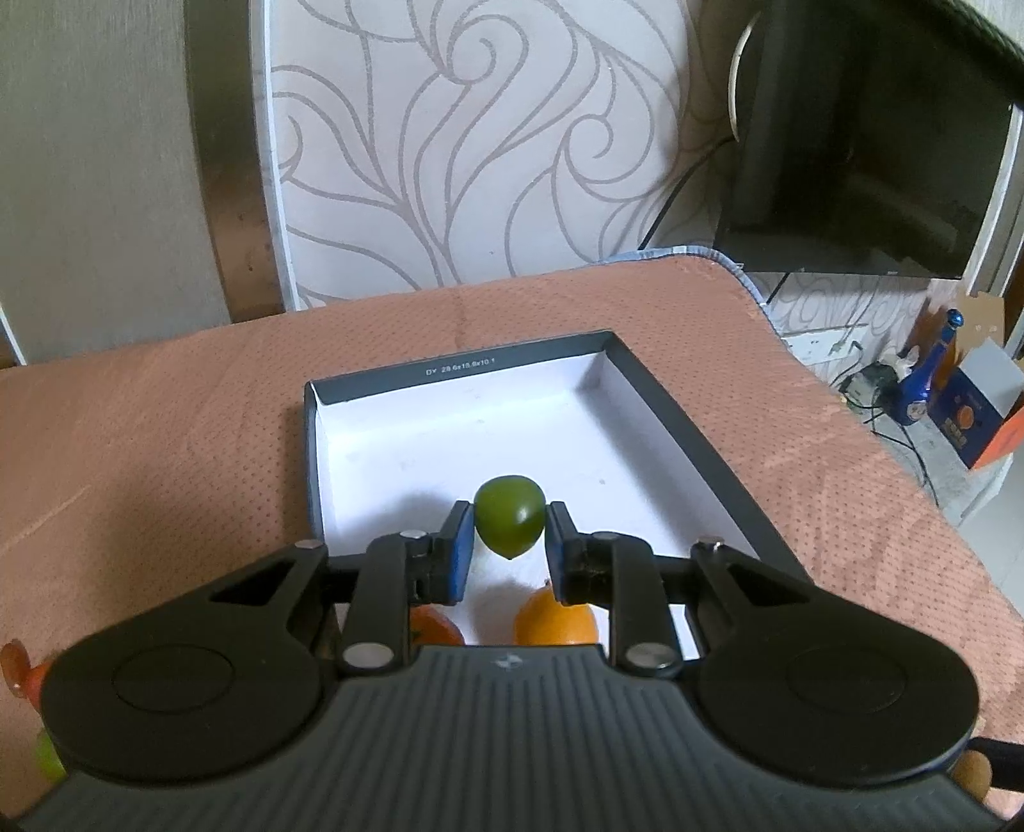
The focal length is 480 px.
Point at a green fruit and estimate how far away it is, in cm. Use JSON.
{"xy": [510, 504], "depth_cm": 14.6}
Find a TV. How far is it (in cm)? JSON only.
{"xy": [872, 128], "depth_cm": 40.8}
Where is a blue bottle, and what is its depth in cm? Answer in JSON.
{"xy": [908, 406], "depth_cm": 83.3}
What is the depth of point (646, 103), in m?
0.42
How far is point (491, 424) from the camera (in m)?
0.26
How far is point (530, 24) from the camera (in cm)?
33.9
